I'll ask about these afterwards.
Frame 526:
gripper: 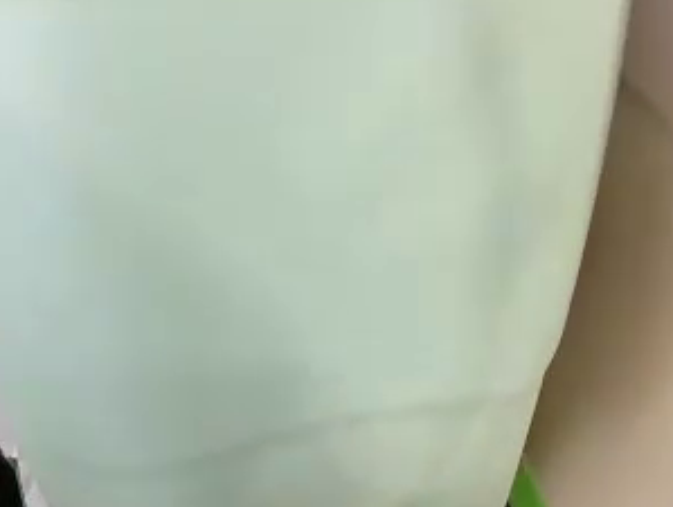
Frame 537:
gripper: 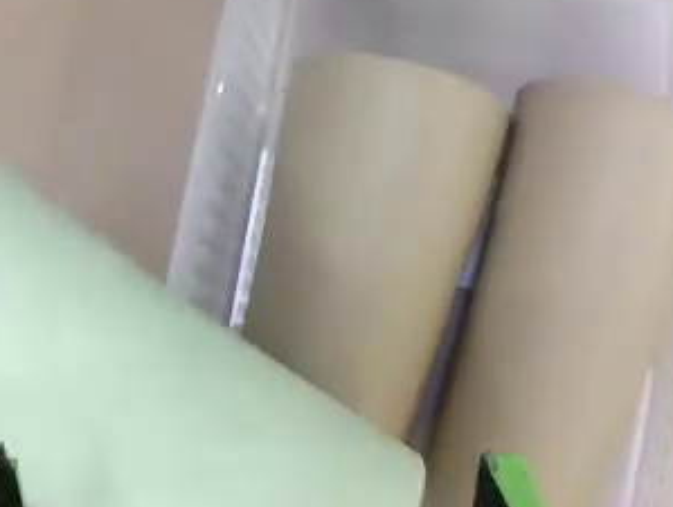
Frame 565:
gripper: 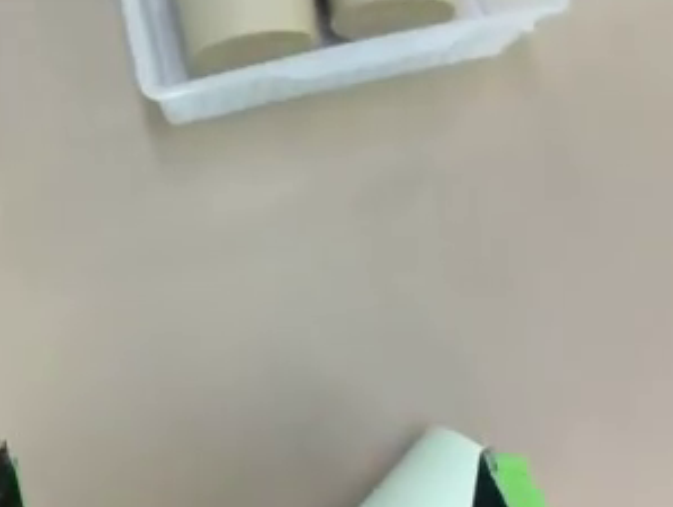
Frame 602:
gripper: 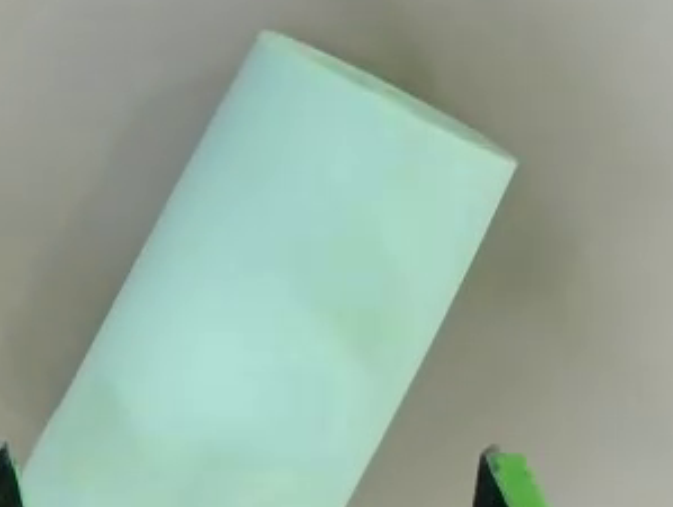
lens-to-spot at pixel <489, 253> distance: 0.230 meters
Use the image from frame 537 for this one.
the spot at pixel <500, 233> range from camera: 0.287 meters
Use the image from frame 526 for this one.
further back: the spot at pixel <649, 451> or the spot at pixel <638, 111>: the spot at pixel <649, 451>
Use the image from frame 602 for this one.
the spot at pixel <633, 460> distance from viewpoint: 0.253 meters
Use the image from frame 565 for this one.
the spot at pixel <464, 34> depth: 0.390 meters
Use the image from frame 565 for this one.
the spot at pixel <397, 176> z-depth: 0.426 meters
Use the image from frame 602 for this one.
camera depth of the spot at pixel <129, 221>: 0.231 meters
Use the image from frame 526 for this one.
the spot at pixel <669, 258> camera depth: 0.128 meters
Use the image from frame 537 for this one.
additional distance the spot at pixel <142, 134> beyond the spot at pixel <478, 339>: 0.084 meters
